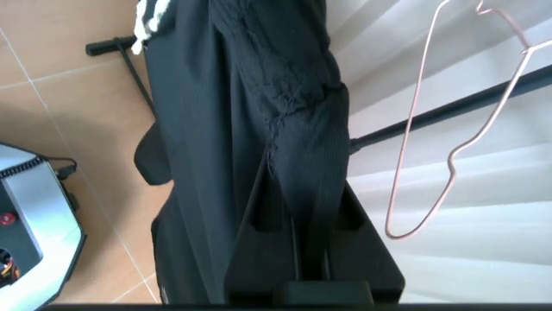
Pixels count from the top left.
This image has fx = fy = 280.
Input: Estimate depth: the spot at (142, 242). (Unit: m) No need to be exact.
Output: About 1.04 m from the camera.
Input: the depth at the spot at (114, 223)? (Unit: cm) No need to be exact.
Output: It's about 102 cm away.
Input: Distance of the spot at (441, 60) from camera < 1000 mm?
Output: Yes
